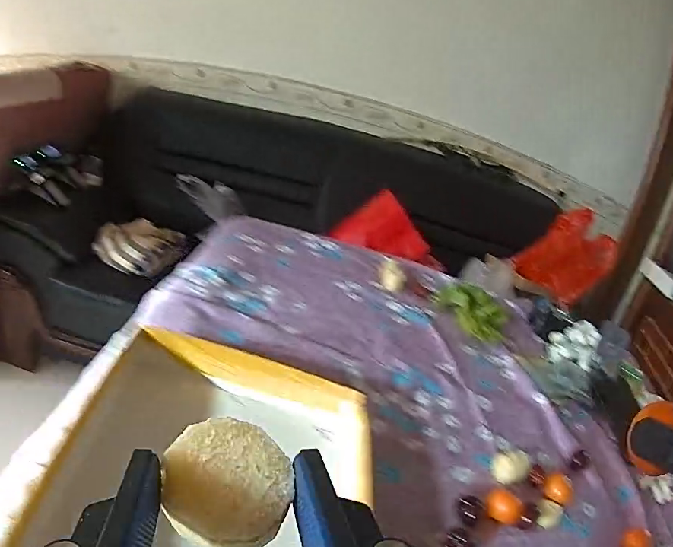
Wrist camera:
> Does the photo show a purple flowered cloth?
yes
> If I'm looking through this camera, how far away is the black sofa @ (x=306, y=172) in mm?
approx. 1609 mm
